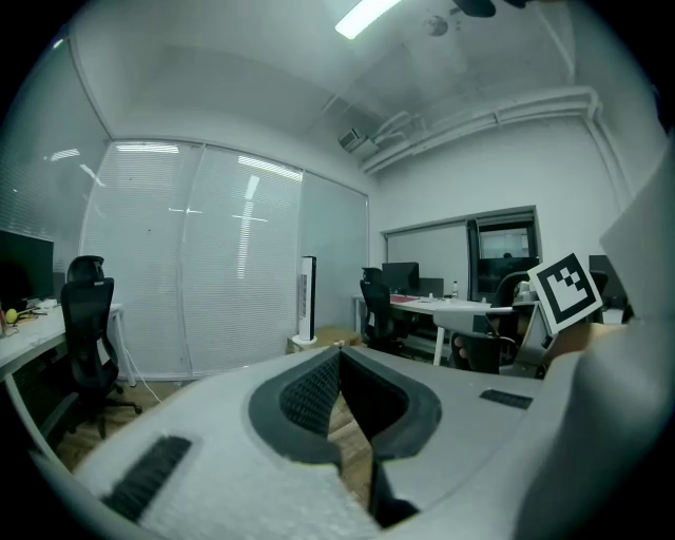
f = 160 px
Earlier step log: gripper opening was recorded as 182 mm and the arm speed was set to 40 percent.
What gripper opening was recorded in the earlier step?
182 mm

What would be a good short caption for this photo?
Fisheye gripper view of an office

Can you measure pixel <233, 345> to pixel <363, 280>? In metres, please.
1.57 m

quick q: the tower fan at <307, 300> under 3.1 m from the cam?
Yes

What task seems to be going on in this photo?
No clear task is underway; the camera is just looking across an office.

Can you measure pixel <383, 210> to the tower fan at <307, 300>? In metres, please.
2.05 m

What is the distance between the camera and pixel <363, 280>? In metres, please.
1.86 m

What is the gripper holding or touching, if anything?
The gripper doesn't appear to be holding anything.

